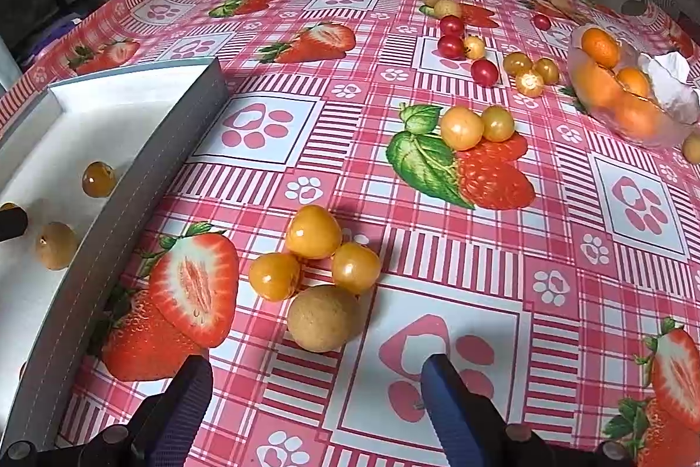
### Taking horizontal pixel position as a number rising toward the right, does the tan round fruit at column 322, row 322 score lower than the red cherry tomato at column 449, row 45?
Yes

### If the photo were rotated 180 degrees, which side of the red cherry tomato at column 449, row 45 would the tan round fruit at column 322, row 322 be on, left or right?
Right

